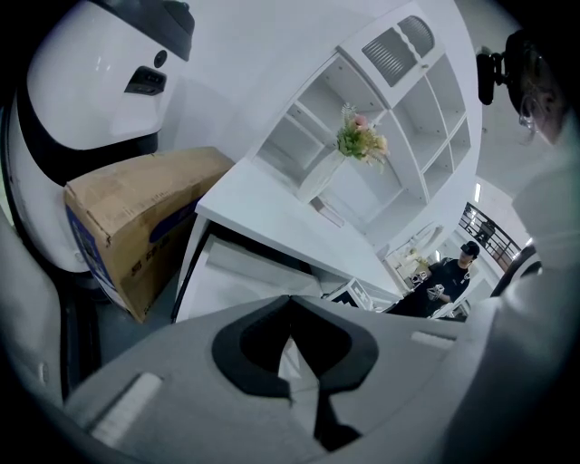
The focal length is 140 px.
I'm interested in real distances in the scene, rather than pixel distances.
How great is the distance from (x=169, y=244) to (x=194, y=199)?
0.16m

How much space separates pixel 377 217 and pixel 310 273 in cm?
87.4

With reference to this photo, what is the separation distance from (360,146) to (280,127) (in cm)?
44.0

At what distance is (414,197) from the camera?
794 mm

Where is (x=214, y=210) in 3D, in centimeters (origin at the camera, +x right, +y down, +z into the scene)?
(-10.0, -2.5, 16.5)

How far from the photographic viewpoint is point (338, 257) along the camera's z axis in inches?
13.62

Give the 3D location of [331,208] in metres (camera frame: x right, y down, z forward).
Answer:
(0.182, -0.095, 0.593)

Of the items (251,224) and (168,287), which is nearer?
(251,224)

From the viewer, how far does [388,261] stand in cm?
138.4

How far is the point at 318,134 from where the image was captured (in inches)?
21.33

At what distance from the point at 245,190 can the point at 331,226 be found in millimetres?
384

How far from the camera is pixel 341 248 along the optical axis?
418 millimetres

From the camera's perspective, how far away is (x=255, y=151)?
43.6cm

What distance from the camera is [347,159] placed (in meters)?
0.41

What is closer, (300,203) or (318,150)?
(300,203)

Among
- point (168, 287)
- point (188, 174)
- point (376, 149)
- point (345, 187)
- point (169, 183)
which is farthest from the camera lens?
point (345, 187)

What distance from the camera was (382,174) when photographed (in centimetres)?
81.4

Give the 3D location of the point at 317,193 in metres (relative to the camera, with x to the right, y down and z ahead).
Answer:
(0.098, -0.133, 0.480)

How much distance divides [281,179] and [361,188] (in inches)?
25.22

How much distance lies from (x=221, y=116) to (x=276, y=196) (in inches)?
22.25

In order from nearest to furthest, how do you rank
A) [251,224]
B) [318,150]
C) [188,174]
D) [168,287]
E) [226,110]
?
[251,224], [188,174], [168,287], [226,110], [318,150]

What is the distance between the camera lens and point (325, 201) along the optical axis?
2.140 ft

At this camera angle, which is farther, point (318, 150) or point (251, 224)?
point (318, 150)
